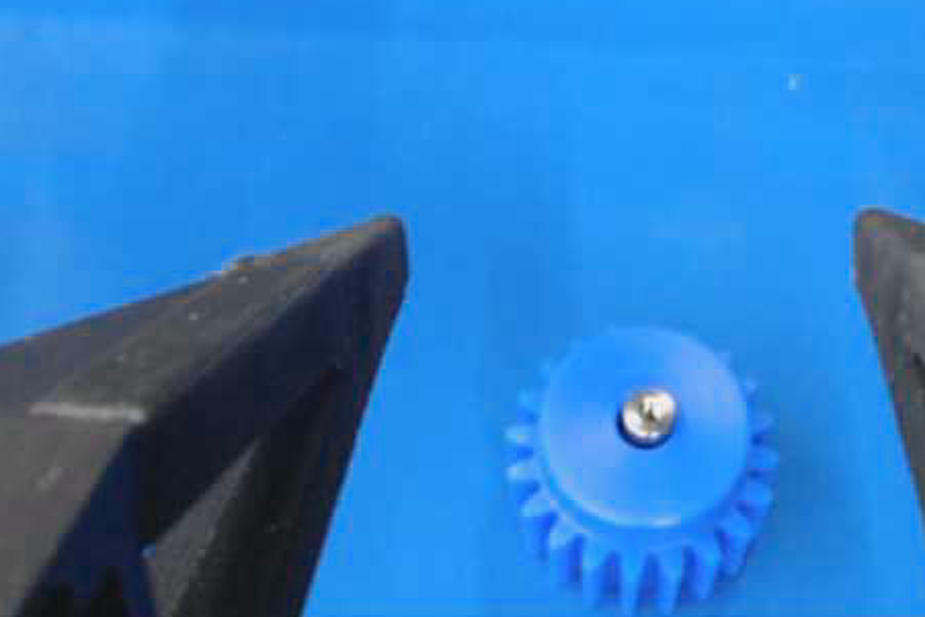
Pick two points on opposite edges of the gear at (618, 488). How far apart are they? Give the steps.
True size: about 6.6 cm
Edge pixels: (535, 554), (751, 385)
Size in pixels = sqrt((751 - 535)^2 + (554 - 385)^2) = 274 px
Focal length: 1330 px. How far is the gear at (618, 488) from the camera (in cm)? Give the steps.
Depth = focal length * true size / size in pixels = 1330 * 6.6 / 274 = 32.0 cm
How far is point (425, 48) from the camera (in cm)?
41.2
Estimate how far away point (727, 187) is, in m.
0.389
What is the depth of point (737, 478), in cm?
29.5
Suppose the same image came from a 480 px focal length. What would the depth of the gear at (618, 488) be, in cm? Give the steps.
Depth = focal length * true size / size in pixels = 480 * 6.6 / 274 = 11.6 cm
